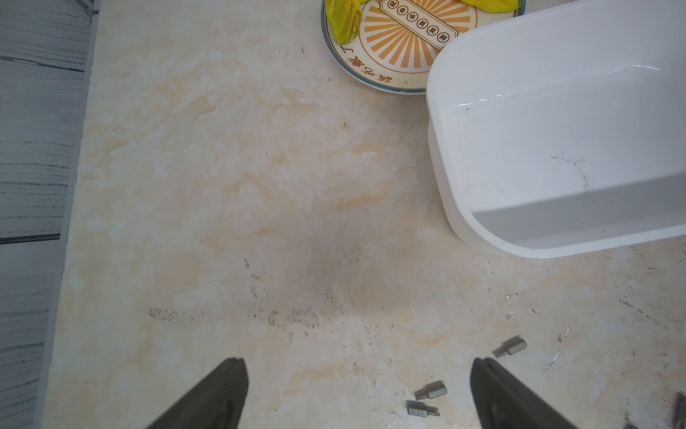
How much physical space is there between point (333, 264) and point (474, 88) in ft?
0.646

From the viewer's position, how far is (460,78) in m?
0.209

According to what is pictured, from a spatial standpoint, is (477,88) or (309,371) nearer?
(309,371)

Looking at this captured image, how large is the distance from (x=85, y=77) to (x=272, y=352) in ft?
1.337

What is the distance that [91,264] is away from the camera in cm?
25.5

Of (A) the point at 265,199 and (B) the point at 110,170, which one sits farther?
(B) the point at 110,170

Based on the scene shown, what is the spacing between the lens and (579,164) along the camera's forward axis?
20.5 cm

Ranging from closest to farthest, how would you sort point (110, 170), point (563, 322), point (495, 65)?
point (563, 322) → point (495, 65) → point (110, 170)

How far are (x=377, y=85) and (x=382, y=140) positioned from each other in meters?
0.047

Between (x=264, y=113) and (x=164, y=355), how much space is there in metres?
0.242

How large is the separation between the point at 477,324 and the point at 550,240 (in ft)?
0.288

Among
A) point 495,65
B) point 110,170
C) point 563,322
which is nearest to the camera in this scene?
point 563,322

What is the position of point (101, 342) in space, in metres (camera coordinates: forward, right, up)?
(0.233, -0.232, -0.115)

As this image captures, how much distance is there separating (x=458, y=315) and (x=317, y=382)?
12.7cm

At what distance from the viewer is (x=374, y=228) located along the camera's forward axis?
0.222 metres

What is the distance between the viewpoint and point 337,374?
197mm

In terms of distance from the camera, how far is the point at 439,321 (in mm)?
195

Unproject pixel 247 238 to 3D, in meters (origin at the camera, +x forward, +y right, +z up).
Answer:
(0.238, -0.093, -0.022)

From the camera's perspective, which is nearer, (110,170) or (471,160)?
(471,160)

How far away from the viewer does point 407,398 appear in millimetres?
186

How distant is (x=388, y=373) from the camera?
0.629 feet

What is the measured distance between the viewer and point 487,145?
221 millimetres

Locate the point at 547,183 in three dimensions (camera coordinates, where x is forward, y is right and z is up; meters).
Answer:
(0.206, 0.176, 0.025)
